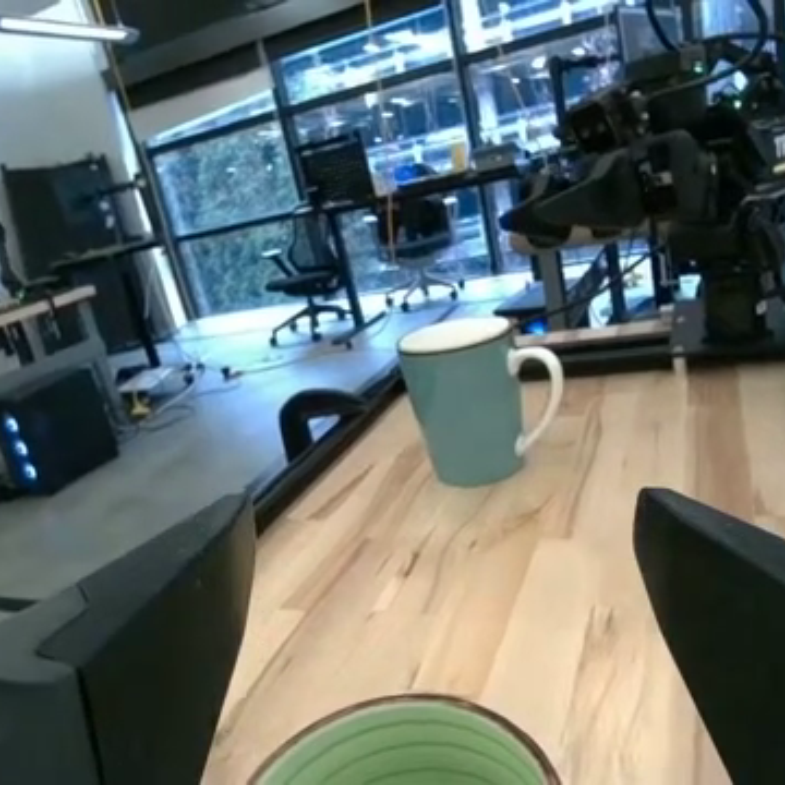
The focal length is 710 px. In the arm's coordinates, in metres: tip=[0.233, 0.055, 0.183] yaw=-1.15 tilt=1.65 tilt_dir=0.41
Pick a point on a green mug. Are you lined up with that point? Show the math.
Green mug: pixel (404, 740)
Spot straight below the gripper: below the picture
Gap right in the picture ~ -0.021 m
Gap up in the picture ~ 0.070 m
Picture right, in the arm's axes = (cos(yaw), sin(yaw)) = (cos(-1.15), sin(-1.15)) = (0.408, -0.913)
Picture up, in the arm's axes = (-sin(yaw), cos(yaw)) = (0.913, 0.408)
Move = gap right * picture right + gap up * picture up = -0.021 * (0.408, -0.913) + 0.070 * (0.913, 0.408) = (0.055, 0.048) m
Target = tip + move = (0.233, 0.055) + (0.055, 0.048) = (0.288, 0.103) m
Length of the move = sqrt(0.055**2 + 0.048**2) = 0.073 m
Lined up (within 0.02 m)? 0.073 >= 0.02, so no
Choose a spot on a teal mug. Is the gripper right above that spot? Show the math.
Teal mug: pixel (459, 358)
Spot straight below the gripper: below the picture
Gap right in the picture ~ 0.037 m
Gap up in the picture ~ 0.412 m
Picture right, in the arm's axes = (cos(yaw), sin(yaw)) = (cos(-1.15), sin(-1.15)) = (0.408, -0.913)
Picture up, in the arm's axes = (-sin(yaw), cos(yaw)) = (0.913, 0.408)
Move = gap right * picture right + gap up * picture up = 0.037 * (0.408, -0.913) + 0.412 * (0.913, 0.408) = (0.391, 0.134) m
Target = tip + move = (0.233, 0.055) + (0.391, 0.134) = (0.624, 0.189) m
Length of the move = sqrt(0.391**2 + 0.134**2) = 0.413 m
Lined up (within 0.02 m)? 0.413 >= 0.02, so no
